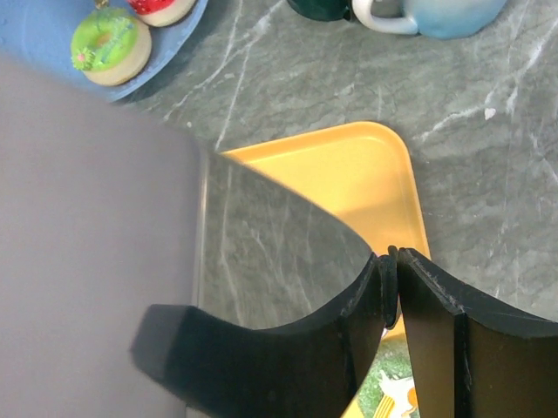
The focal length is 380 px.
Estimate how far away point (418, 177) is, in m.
0.274
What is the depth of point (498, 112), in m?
0.273
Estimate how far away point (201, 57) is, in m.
0.337
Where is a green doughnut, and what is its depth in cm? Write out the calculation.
Position in the image: (105, 35)
Edges: (72, 39), (136, 39)
Apparent size = 136 − 72 = 64 px
Real size ≈ 5.7 cm
Distance from the camera = focal length × real size ÷ apparent size = 380 × 5.7 ÷ 64 = 33.8 cm
